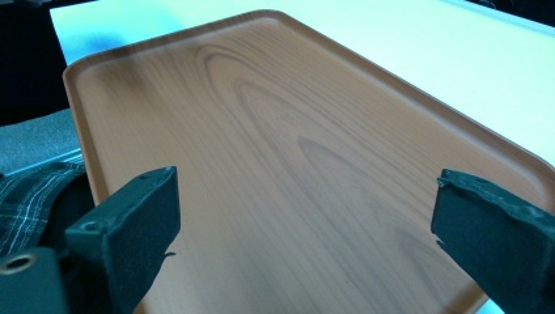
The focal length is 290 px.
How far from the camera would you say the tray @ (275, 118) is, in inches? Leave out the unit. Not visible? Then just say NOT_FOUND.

10

